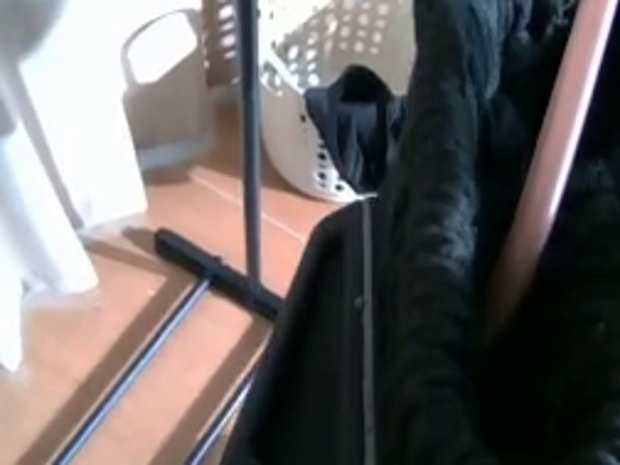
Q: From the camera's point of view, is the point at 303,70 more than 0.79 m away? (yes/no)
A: yes
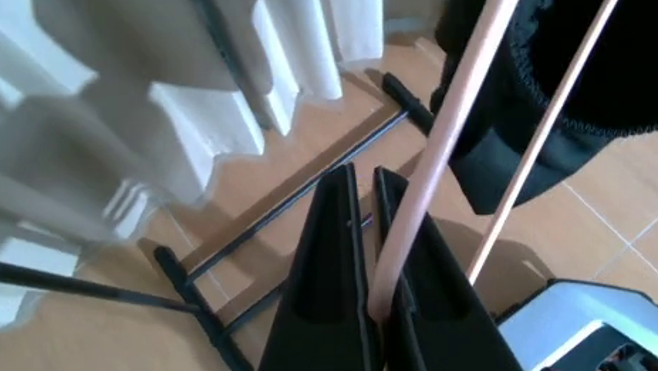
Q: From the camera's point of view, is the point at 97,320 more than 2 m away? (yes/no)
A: no
